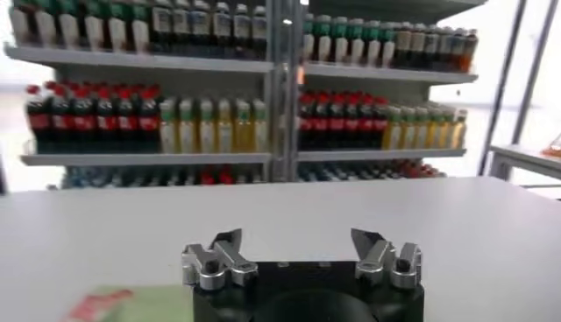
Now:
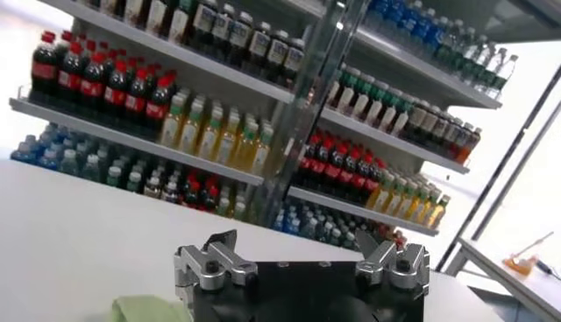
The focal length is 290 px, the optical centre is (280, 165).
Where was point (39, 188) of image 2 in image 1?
[52, 204]
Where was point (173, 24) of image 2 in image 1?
[135, 36]
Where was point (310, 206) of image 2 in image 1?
[329, 167]
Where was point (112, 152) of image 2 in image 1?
[125, 177]
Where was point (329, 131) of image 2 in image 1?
[322, 90]
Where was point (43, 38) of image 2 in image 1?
[29, 92]
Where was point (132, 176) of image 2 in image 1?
hidden
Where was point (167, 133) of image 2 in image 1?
[167, 140]
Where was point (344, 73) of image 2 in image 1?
[314, 24]
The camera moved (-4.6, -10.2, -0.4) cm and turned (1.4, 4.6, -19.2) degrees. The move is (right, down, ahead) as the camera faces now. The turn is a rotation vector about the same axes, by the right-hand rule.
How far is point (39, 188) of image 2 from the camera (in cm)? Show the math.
Same point in image 1: (52, 204)
Lens distortion: small
Corrected for the turn = (52, 204) rotated by (-1.4, -4.6, 19.2) degrees = (11, 127)
Parallax in y = 127 - 188 = -61 px
Pixels from centre = 127 - 165 = -38 px
Depth = (focal length × move down - pixels from centre × move ahead) / parallax = (290 × (-10.2) - (-38) × (-0.4)) / (-61) = (-2958 - 15.2) / (-61) = -2973.2 / (-61) = 48.7 cm
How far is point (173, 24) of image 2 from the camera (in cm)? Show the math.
Same point in image 1: (135, 36)
Lens distortion: small
Corrected for the turn = (135, 36) rotated by (-1.4, -4.6, 19.2) degrees = (159, -6)
Parallax in y = -6 - 24 = -30 px
Pixels from centre = -6 - 165 = -171 px
Depth = (focal length × move down - pixels from centre × move ahead) / parallax = (290 × (-10.2) - (-171) × (-0.4)) / (-30) = (-2958 - 68.4) / (-30) = -3026.4 / (-30) = 100.9 cm
